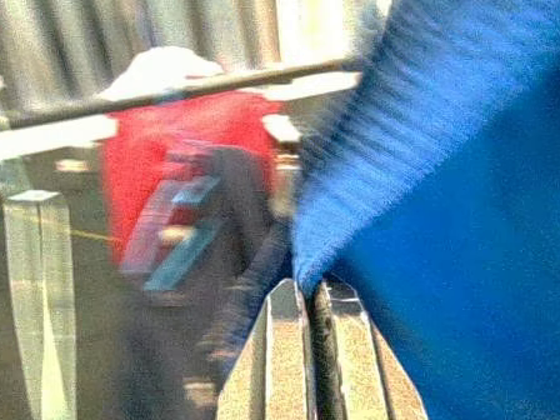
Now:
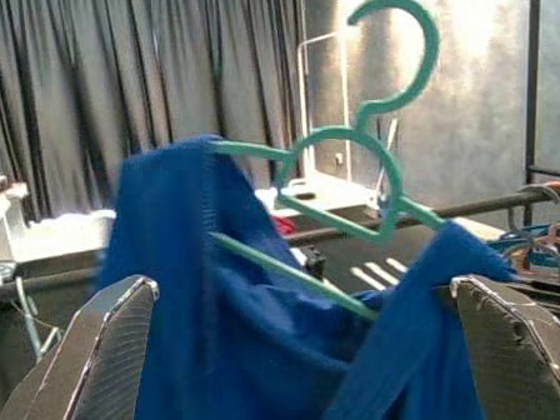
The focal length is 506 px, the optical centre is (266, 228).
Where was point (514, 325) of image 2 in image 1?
on the gripper
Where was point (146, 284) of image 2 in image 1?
on the gripper
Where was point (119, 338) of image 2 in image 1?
on the gripper
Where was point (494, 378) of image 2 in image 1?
on the gripper
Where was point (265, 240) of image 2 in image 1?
moved
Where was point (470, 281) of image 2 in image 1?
on the gripper
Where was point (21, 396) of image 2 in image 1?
on the gripper
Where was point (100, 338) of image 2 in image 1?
on the gripper
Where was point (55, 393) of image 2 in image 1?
on the gripper
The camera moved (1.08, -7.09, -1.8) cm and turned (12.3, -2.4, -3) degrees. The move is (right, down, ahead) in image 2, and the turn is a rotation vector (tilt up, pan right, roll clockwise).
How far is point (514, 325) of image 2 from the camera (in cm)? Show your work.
In image 1: it moves with the camera, so can't triangulate
Depth by eye ≈ 8.6 cm
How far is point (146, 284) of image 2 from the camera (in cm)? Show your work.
In image 1: it moves with the camera, so can't triangulate
Depth by eye ≈ 10.3 cm
